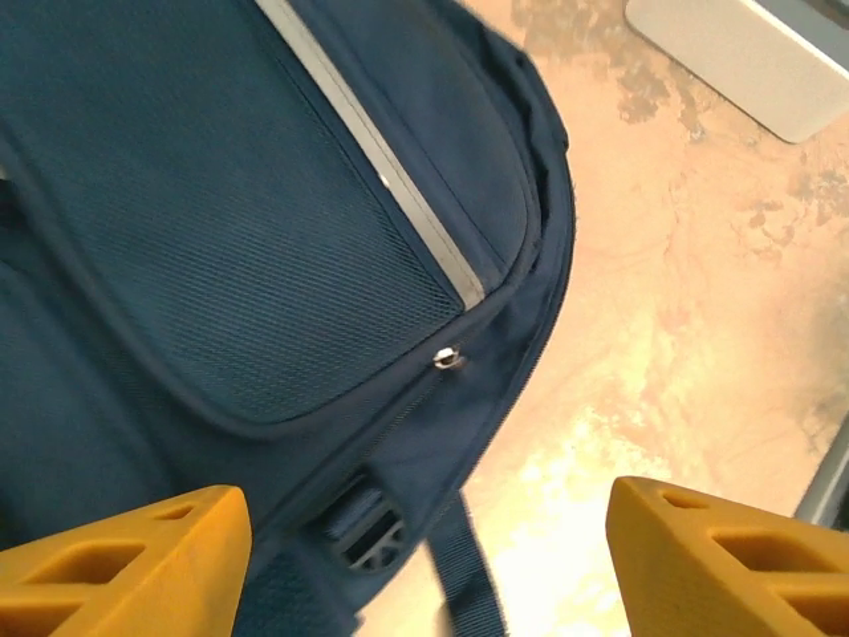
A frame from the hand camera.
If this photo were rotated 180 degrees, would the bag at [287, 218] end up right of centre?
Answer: yes
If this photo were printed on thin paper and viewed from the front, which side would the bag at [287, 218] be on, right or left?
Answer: left
